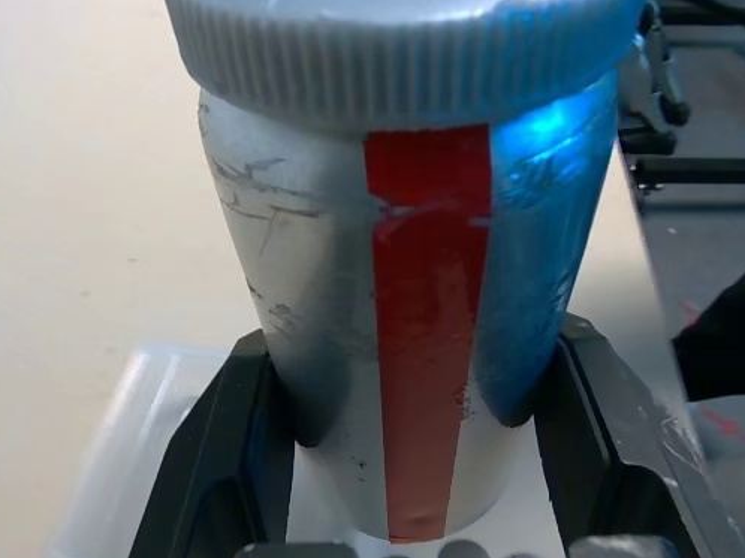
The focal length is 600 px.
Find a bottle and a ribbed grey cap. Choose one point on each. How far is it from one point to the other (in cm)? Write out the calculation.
Bottle: pixel (407, 106), depth ≈ 5.7 cm
Ribbed grey cap: pixel (371, 39), depth ≈ 5.3 cm
Difference in the image plane ≈ 0.6 cm
Depth difference = 5.7 - 5.3 = 0.4 cm
Straight-line distance = sqrt(difference in the image plane^2 + depth difference^2) = sqrt(0.6^2 + 0.4^2) = 0.7 cm
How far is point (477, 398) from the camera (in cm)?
9.5
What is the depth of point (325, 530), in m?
0.21
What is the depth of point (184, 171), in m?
0.37
